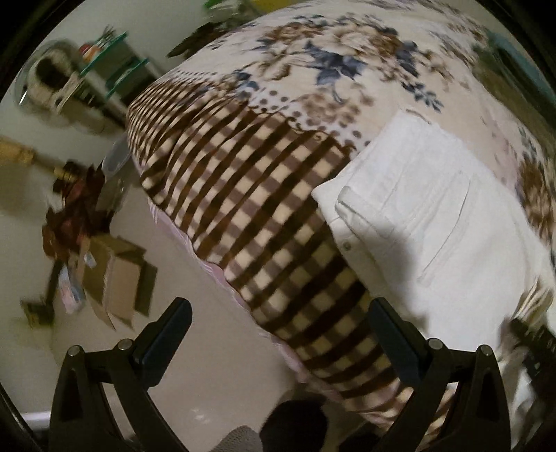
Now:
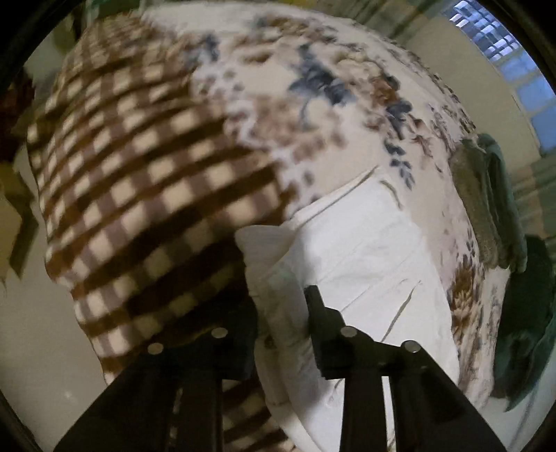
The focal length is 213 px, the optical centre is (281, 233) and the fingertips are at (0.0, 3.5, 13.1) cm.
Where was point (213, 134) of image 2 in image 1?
[285, 132]
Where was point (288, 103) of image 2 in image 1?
[322, 92]
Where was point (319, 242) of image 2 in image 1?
[377, 171]
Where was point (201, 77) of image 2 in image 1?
[256, 103]
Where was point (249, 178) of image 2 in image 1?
[319, 147]
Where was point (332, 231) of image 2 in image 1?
[384, 158]
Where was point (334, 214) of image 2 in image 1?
[382, 147]
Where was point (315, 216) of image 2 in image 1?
[368, 155]
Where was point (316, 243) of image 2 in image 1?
[375, 172]
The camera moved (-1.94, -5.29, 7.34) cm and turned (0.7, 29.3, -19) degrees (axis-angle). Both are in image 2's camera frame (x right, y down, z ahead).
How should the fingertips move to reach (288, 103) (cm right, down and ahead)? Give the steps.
In image 1: (322, 92)
Lens distortion: too large to triangulate
Estimated depth ~ 18.6 cm
Right of the camera ~ 0.8 cm
Down from the camera ~ -13.0 cm
From the fingertips = (right, down, depth) - fingertips = (0.8, -13.0, 18.6) - (0.0, 3.5, 13.1) = (0.8, -16.5, 5.5) cm
Between the fingers? no
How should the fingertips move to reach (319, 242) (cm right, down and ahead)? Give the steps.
In image 1: (377, 171)
Lens distortion: too large to triangulate
Estimated depth ~ 15.3 cm
Right of the camera = (x - centre x) * depth / focal length = (319 - 281) * 15.3 / 213 = 2.7 cm
Down from the camera = (y - centre y) * depth / focal length = (242 - 233) * 15.3 / 213 = 0.6 cm
From the fingertips = (right, down, depth) - fingertips = (2.7, 0.6, 15.3) - (0.0, 3.5, 13.1) = (2.7, -2.9, 2.2) cm
Between the fingers? no
